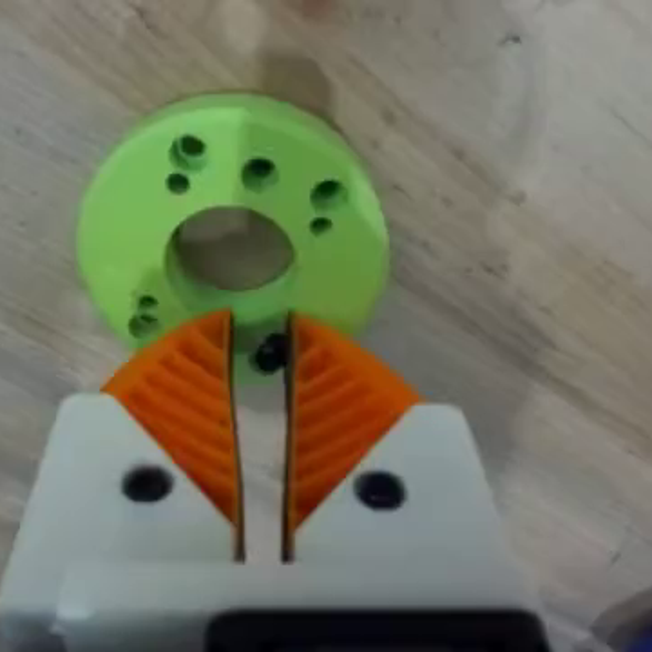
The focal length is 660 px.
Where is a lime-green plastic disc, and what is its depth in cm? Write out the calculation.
Pixel: (230, 151)
Endpoints: (80, 260), (373, 192)
Size in the image = √((373 - 80)² + (260 - 192)²) = 301 px
True size ≈ 8.4 cm
Depth = focal length · true size / size in the image = 660 · 8.4 / 301 = 18.4 cm
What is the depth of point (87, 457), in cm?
14.3
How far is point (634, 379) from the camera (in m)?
0.229
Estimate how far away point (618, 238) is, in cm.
20.1
